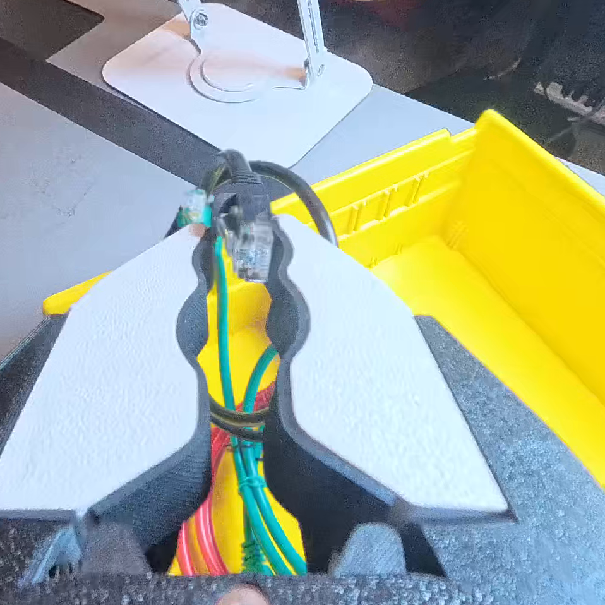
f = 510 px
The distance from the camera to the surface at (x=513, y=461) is 0.075 m.
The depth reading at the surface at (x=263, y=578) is 0.056 m.
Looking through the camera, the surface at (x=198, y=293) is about 0.102 m away.
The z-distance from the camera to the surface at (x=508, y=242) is 0.344 m.
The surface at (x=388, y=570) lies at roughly 0.061 m from the camera.
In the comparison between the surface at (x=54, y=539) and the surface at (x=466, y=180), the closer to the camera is the surface at (x=54, y=539).
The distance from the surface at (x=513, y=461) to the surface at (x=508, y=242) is 0.295 m.
